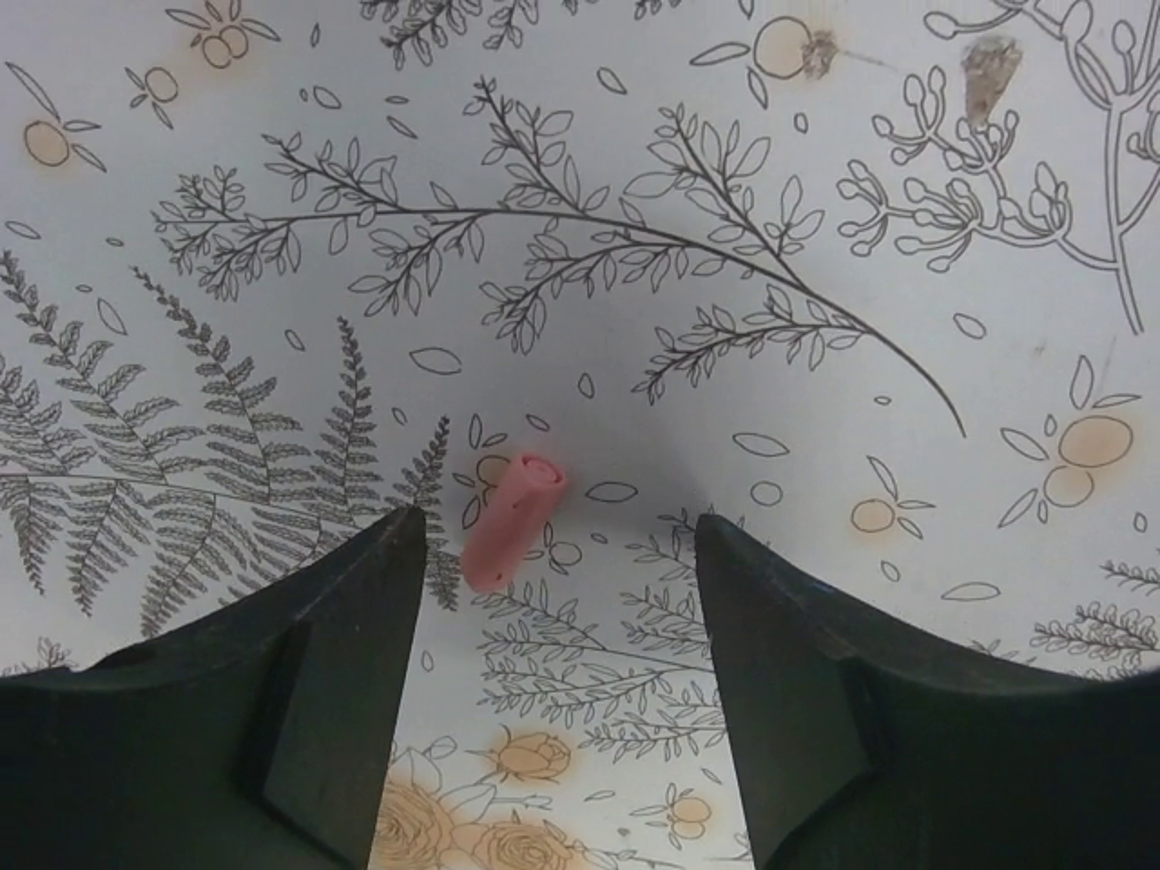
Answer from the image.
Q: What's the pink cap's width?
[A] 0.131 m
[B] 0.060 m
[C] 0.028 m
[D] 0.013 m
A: D
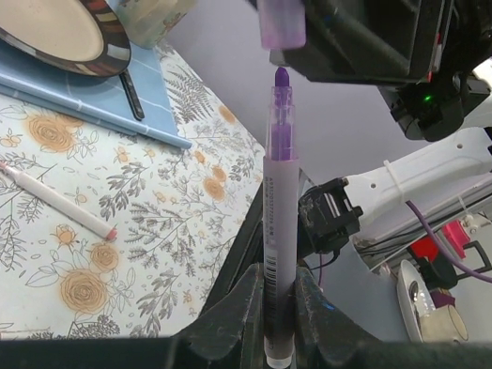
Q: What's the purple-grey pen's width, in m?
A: 0.011 m
